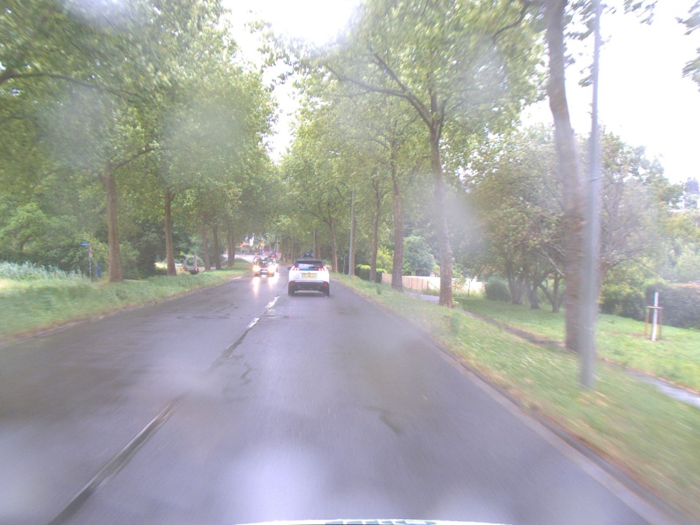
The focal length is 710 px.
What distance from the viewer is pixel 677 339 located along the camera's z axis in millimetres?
29988

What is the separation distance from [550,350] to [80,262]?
51.8 m

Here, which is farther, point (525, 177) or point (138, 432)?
point (525, 177)

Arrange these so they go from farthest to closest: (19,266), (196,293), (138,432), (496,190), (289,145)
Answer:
(289,145), (19,266), (496,190), (196,293), (138,432)

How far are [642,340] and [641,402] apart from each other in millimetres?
22787

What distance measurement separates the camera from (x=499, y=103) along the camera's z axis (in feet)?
65.2

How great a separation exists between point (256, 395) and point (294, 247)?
21209 millimetres

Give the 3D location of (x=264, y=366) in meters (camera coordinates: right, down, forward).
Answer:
(-1.26, 1.46, 10.40)

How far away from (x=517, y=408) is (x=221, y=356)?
5167 mm

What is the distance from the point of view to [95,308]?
17.4 meters

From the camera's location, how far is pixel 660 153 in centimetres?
6479

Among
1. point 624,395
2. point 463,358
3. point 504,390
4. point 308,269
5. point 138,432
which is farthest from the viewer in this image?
point 308,269

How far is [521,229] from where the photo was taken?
34.4 meters

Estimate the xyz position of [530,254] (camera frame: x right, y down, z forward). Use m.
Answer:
(9.75, -0.40, 38.40)

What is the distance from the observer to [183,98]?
825 inches

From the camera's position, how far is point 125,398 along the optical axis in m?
7.71

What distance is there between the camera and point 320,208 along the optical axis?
79.3m

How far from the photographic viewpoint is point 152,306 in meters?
22.8

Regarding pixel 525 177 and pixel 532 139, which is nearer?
pixel 525 177

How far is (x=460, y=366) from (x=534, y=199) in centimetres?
3397

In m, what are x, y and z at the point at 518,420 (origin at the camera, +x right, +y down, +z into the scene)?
(1.66, 1.48, 6.96)

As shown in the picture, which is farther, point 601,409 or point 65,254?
point 65,254

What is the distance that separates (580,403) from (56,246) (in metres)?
55.9
